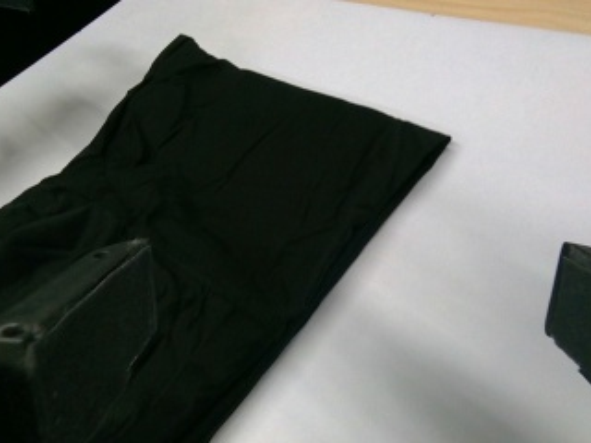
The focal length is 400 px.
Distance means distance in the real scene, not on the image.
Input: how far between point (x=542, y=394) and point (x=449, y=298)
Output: 0.046 m
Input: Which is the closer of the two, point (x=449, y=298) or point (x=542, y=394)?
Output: point (x=542, y=394)
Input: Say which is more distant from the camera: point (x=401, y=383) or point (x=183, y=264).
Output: point (x=183, y=264)
